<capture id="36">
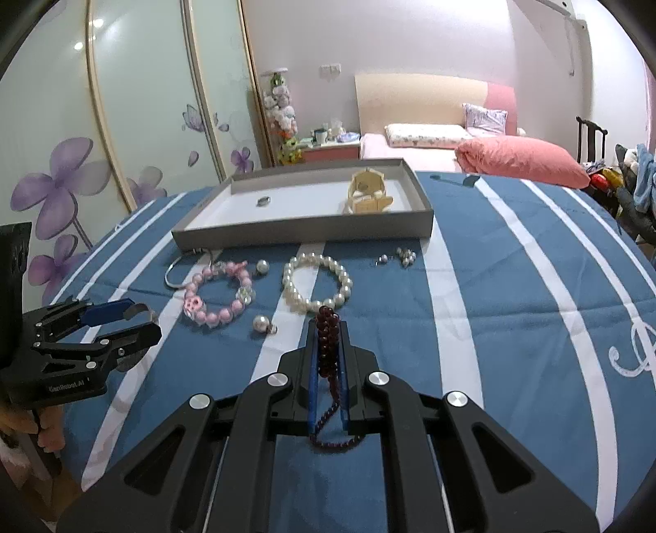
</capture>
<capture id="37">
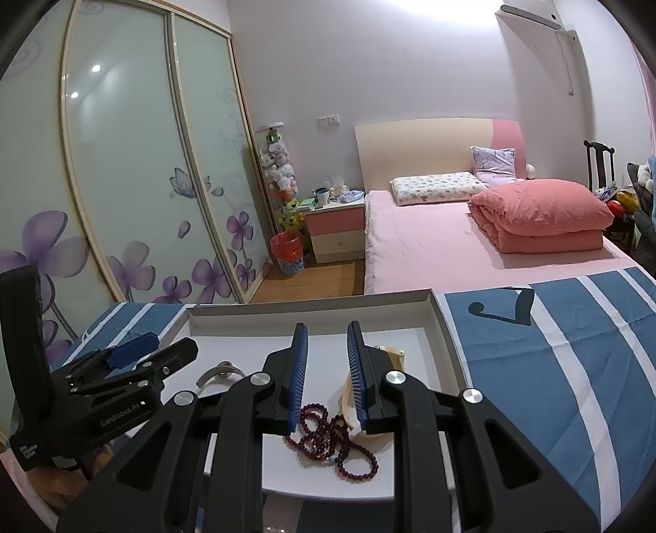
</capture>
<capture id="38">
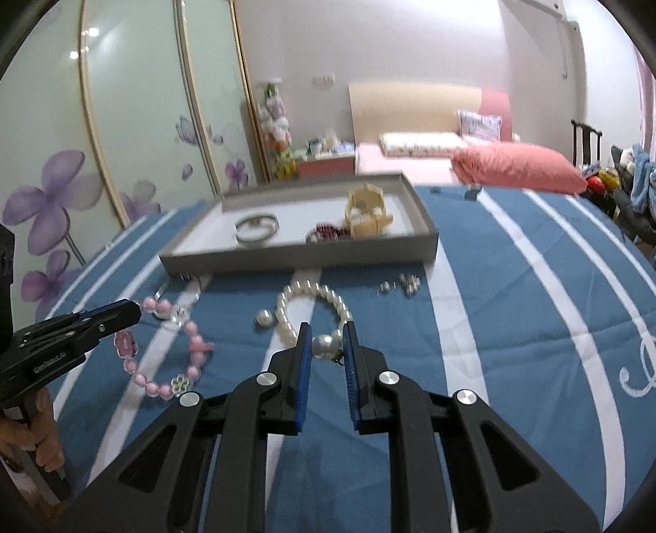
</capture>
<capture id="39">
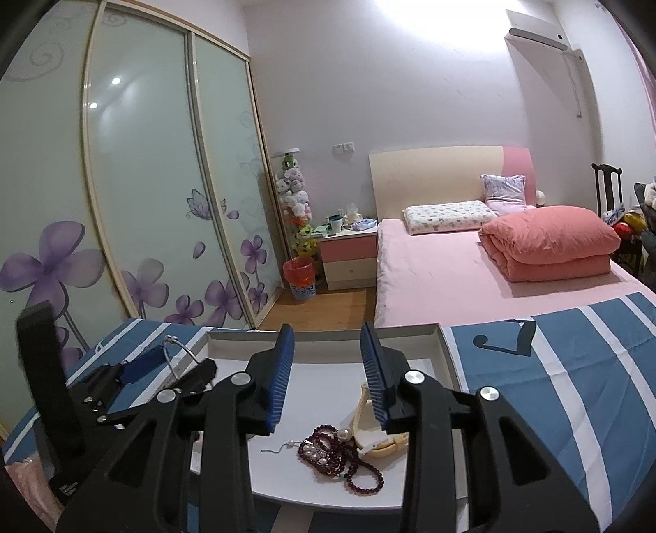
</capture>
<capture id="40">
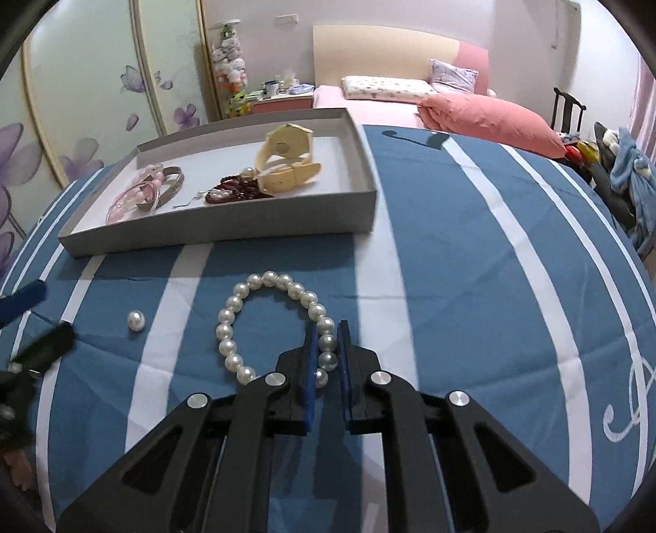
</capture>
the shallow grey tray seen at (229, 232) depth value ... 16.7 cm.
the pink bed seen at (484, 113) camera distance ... 77.8 cm.
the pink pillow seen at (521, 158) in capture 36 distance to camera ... 83.5 cm.
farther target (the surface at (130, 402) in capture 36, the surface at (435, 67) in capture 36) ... The surface at (435, 67) in capture 36.
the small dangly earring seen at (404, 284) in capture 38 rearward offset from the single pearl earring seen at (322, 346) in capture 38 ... 10.9 cm.
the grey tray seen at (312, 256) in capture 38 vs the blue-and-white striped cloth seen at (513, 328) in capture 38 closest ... The blue-and-white striped cloth.
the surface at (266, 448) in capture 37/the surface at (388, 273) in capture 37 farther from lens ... The surface at (388, 273) in capture 37.
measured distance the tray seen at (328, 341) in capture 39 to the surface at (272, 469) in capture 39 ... 17.1 cm.
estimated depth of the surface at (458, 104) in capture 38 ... 161.2 cm.
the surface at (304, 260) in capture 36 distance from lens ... 25.4 cm.
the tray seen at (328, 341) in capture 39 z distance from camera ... 30.5 cm.
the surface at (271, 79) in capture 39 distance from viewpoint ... 180.6 cm.
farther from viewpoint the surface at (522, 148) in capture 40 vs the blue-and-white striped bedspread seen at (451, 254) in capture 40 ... The surface at (522, 148) in capture 40.
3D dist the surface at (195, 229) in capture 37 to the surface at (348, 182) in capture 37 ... 127.8 cm.
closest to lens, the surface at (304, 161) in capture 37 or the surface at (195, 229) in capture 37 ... The surface at (195, 229) in capture 37.
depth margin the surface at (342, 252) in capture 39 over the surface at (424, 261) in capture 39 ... 68.8 cm.
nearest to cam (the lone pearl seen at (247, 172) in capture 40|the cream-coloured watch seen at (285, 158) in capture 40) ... The lone pearl.
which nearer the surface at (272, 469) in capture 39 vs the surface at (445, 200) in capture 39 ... The surface at (272, 469) in capture 39.
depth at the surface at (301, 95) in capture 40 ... 149.9 cm.
